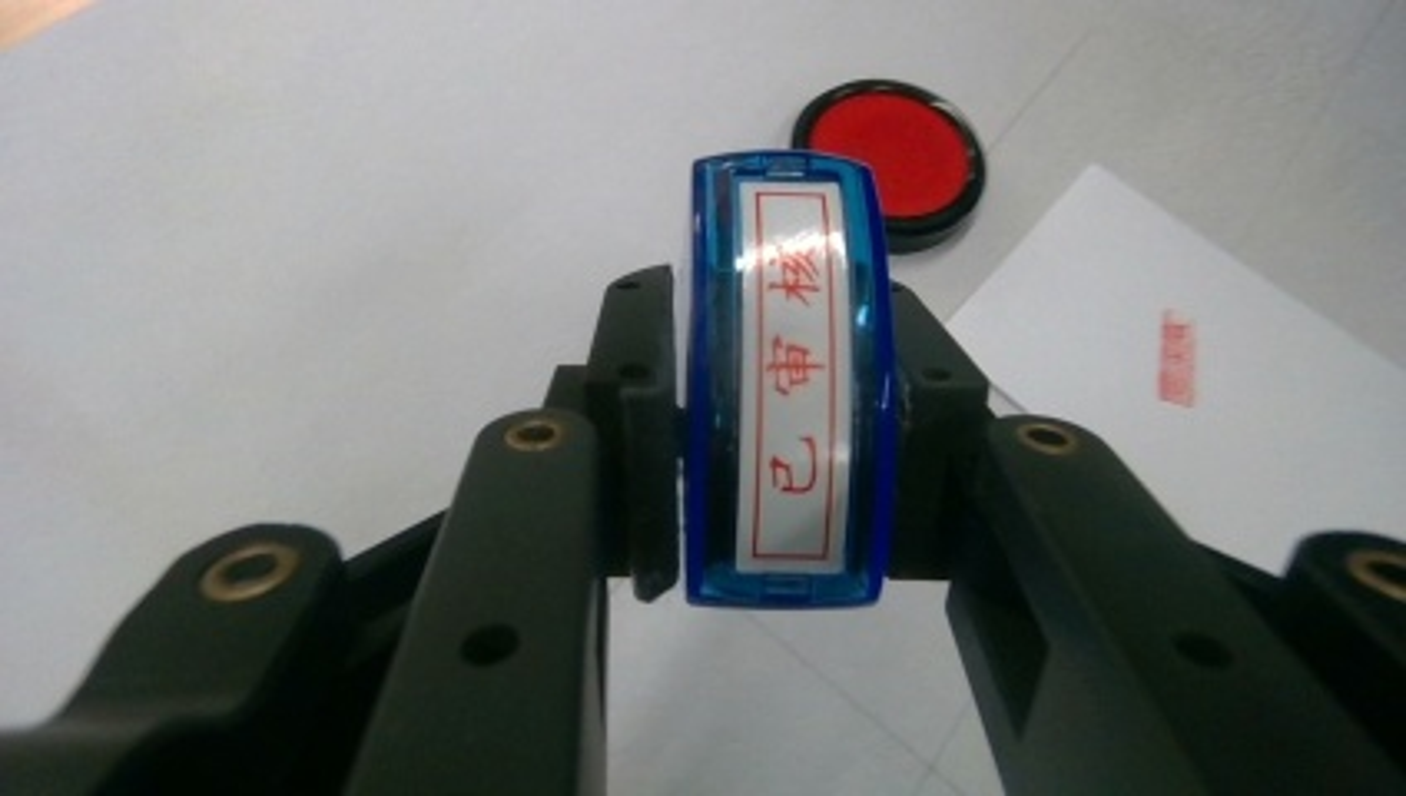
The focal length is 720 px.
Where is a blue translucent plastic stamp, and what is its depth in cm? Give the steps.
Pixel: (787, 489)
Endpoints: (691, 379), (893, 379)
Size in the image = 893 - 691 = 202 px
True size ≈ 2.4 cm
Distance = focal length * true size / size in the image = 720 * 2.4 / 202 = 8.6 cm
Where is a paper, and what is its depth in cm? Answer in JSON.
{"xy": [1139, 339], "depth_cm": 23.8}
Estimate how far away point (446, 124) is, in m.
0.26
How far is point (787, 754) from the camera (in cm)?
18.2
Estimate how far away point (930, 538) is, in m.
0.09
